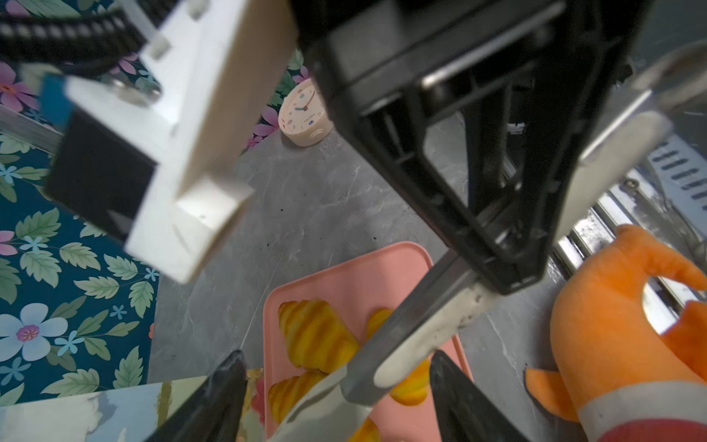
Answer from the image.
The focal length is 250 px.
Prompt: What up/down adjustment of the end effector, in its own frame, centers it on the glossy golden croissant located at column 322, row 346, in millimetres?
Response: down: 170 millimeters

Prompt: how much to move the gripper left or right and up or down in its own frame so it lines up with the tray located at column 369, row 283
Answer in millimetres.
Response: right: 45 millimeters and down: 132 millimeters

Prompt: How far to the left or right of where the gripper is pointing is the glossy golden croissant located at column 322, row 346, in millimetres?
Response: left: 17 millimeters

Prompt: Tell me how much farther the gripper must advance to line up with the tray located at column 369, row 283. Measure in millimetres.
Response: roughly 206 millimeters

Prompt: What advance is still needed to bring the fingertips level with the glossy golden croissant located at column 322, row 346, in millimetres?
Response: roughly 144 millimeters

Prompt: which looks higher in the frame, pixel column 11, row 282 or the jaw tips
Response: pixel column 11, row 282

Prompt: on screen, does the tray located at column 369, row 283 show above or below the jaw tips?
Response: above

